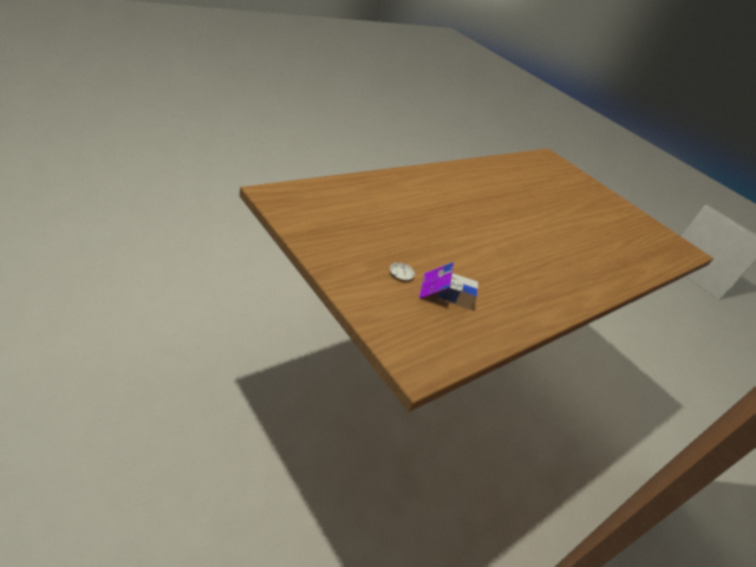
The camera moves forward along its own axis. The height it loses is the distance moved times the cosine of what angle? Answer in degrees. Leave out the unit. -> 51
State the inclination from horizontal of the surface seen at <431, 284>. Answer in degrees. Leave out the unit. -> 47
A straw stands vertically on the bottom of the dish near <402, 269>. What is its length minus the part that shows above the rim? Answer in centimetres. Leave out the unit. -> 0.7
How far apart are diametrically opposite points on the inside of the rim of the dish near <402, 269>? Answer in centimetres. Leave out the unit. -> 5.3
